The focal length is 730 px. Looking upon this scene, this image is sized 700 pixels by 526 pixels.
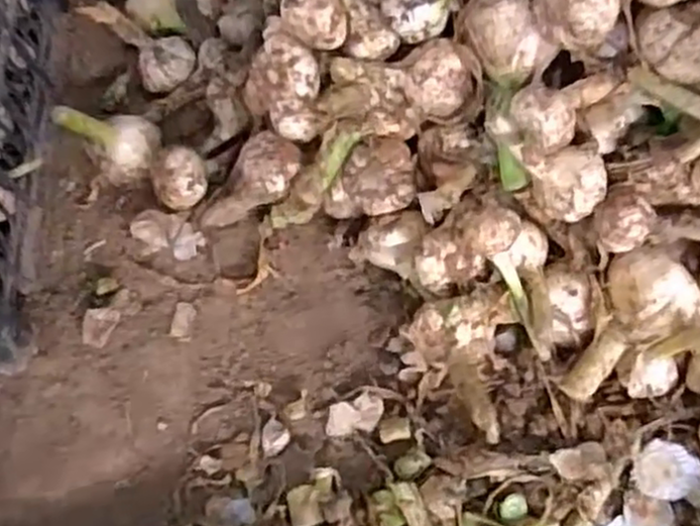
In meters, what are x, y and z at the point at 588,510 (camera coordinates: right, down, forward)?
(0.152, 0.158, 0.451)

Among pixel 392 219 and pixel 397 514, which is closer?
pixel 397 514

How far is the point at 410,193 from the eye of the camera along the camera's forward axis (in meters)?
0.536

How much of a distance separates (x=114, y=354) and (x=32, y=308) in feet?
0.307

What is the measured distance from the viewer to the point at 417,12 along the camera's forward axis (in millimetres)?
484

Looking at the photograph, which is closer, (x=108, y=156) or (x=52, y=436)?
(x=52, y=436)

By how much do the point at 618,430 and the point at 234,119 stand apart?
0.424 m

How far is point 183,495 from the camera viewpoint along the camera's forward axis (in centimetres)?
52.5

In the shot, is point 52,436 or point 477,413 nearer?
point 477,413

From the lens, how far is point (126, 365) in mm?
579

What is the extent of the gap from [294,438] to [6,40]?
0.453 meters

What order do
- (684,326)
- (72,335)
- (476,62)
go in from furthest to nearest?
(72,335)
(476,62)
(684,326)

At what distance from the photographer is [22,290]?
63.2 cm

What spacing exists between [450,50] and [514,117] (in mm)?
73

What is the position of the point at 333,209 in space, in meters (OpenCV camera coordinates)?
(-0.013, -0.043, 0.589)

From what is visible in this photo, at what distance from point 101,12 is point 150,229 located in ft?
0.640

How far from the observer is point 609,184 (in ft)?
1.532

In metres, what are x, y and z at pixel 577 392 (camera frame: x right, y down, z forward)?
(0.153, 0.087, 0.477)

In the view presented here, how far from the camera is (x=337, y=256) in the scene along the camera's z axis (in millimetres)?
596

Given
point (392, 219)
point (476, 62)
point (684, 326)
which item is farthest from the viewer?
point (392, 219)

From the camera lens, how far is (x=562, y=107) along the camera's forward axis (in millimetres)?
448

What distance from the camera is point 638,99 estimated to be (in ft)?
1.490

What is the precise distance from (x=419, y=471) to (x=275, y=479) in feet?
0.334
